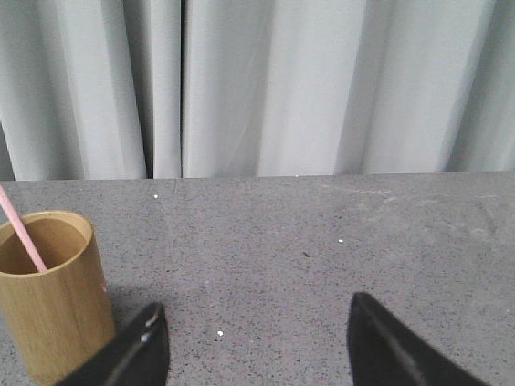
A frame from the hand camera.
Horizontally, the chopstick @ (3, 203) falls on this side of the gripper in the photo: left
Vertical direction of the bamboo cylinder @ (47, 297) from the chopstick @ (3, 203) in the frame: down
From the camera's view, the hand is located, with respect to the bamboo cylinder @ (47, 297), on the right.
